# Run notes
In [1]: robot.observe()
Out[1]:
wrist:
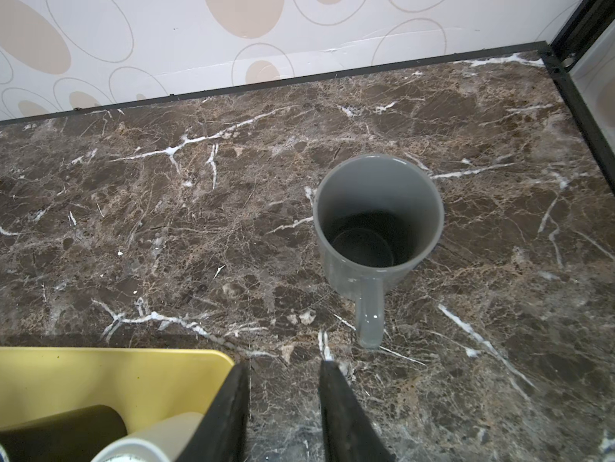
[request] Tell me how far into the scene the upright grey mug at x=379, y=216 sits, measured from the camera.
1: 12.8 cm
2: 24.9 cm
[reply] 2
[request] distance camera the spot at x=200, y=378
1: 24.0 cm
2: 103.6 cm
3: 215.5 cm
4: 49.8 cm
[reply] 1
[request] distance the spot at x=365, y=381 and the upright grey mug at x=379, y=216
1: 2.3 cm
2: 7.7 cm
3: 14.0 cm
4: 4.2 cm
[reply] 3
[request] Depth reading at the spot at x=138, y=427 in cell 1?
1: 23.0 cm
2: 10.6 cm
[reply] 1
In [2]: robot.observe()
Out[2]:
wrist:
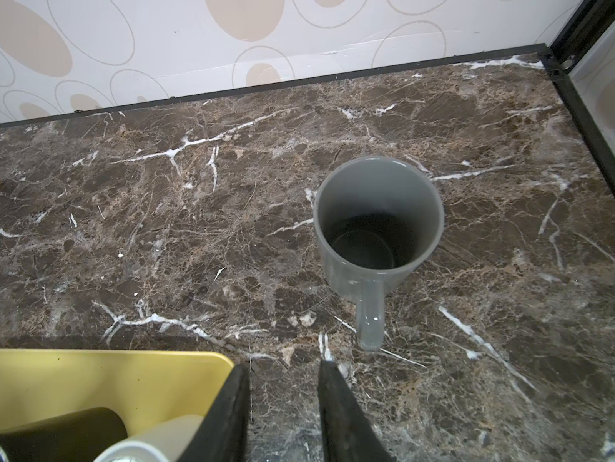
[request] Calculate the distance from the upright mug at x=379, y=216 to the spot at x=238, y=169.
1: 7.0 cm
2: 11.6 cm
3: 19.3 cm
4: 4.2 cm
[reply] 3
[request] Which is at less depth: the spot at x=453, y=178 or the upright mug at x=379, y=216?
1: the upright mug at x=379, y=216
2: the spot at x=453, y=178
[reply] 1
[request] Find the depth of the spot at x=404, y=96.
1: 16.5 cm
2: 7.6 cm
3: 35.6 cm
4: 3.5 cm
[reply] 3
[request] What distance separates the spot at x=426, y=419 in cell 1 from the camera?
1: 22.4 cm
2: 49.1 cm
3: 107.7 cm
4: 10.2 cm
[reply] 1
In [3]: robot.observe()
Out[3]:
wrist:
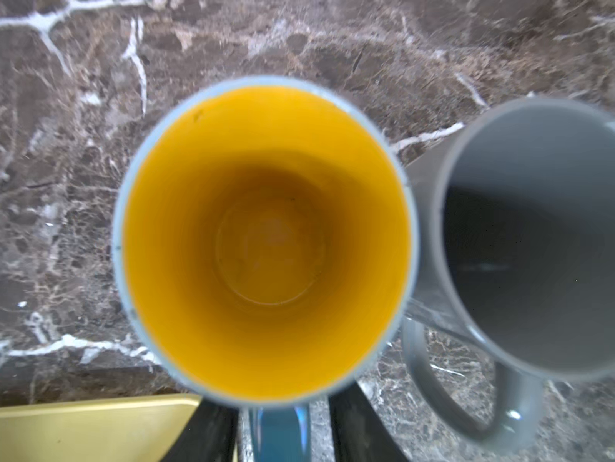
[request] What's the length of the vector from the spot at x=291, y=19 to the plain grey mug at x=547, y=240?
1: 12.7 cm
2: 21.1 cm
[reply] 2
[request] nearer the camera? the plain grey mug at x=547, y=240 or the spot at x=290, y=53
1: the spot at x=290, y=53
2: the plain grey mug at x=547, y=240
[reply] 2
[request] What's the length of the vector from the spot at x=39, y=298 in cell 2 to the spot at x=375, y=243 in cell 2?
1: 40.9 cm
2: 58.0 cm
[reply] 1
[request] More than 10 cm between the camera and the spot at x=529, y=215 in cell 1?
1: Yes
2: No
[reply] 1
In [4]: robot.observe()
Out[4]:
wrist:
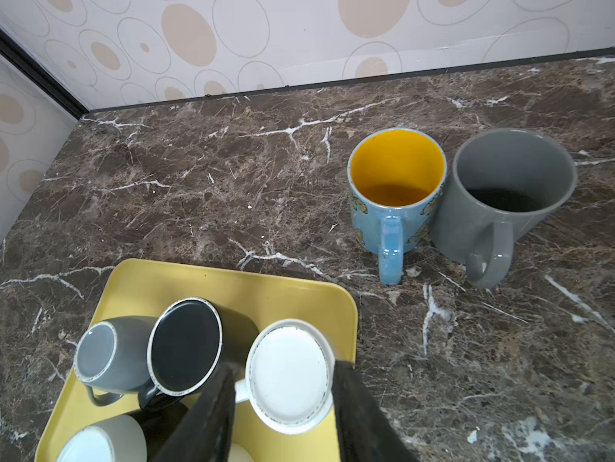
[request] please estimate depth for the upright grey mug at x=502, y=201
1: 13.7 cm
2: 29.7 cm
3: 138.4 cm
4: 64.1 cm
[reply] 2
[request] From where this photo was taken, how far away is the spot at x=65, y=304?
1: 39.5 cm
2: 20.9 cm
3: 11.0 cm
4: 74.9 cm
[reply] 1
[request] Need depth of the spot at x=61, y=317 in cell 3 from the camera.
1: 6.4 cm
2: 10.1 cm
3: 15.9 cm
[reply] 3
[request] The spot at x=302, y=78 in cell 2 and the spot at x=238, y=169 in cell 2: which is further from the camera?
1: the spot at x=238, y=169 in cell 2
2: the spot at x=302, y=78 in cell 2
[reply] 2
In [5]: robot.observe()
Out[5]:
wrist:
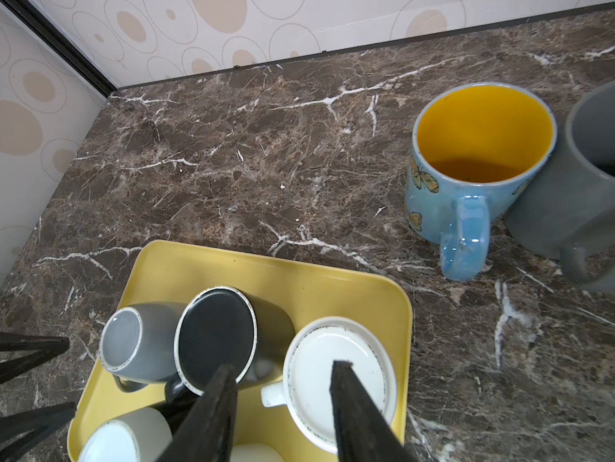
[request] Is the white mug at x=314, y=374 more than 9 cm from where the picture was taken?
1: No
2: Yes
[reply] 2
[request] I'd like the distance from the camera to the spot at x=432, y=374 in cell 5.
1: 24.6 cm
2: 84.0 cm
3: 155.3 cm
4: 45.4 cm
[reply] 1
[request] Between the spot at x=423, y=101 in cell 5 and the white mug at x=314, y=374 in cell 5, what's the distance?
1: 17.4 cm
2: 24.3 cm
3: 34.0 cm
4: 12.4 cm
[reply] 3
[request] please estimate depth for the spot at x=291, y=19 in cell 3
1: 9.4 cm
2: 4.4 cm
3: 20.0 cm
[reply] 3
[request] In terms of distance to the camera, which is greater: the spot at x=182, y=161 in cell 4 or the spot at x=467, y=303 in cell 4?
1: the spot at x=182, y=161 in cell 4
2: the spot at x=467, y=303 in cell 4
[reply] 1
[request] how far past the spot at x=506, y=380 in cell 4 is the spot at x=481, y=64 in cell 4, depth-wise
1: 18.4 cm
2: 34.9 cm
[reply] 1
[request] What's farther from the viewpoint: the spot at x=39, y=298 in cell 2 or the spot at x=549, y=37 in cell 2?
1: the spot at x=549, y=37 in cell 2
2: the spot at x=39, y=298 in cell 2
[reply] 1
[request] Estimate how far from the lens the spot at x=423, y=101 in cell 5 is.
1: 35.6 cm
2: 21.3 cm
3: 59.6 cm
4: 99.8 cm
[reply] 1
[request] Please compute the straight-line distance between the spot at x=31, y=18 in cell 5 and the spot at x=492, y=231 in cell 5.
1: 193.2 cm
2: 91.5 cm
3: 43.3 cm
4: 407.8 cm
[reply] 2
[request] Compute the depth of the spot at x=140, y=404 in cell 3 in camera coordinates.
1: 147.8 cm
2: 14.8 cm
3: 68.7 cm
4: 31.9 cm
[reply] 2
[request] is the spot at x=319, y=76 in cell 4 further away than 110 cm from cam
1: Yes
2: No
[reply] 2
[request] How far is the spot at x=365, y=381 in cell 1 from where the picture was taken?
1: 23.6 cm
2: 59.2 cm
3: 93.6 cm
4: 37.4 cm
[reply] 1
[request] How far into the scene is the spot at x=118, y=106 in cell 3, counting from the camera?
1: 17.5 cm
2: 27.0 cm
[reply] 1
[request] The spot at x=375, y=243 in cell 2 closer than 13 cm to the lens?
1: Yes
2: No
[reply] 2
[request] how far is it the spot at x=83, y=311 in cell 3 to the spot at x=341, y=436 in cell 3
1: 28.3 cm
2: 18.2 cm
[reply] 2
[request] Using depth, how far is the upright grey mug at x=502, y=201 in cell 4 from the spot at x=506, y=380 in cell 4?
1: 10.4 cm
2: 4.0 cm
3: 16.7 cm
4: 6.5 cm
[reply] 3
